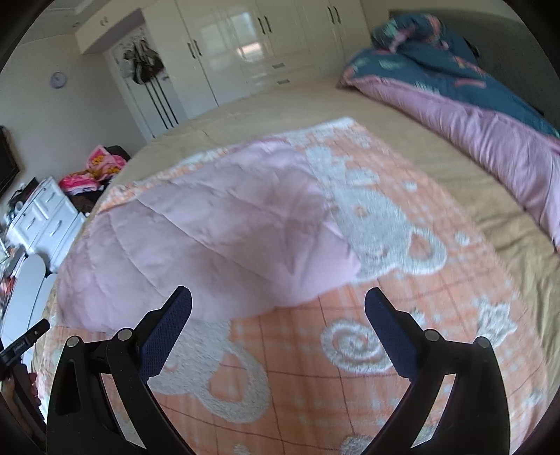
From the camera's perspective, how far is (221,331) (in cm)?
21.8

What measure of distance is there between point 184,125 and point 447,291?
1.548 metres

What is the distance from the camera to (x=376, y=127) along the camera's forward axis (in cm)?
50.6

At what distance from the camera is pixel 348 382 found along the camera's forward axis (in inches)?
6.20

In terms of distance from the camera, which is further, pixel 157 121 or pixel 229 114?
pixel 157 121

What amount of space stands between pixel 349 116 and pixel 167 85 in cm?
283.4

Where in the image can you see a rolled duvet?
(472,116)

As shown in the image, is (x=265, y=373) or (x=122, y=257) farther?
(x=122, y=257)

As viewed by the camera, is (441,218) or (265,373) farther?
(441,218)

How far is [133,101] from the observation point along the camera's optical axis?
2208 mm

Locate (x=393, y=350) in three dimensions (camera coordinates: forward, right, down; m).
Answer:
(0.069, 0.047, 0.049)

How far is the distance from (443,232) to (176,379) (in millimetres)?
378

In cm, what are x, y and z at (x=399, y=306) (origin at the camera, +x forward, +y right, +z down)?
(19.2, 12.8, 8.1)

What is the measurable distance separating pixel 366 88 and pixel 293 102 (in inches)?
13.52

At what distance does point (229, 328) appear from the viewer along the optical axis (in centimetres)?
22.1

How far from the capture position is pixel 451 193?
0.900ft

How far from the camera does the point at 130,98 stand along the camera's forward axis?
85.17 inches

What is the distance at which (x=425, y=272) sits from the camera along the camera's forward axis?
20.4 centimetres
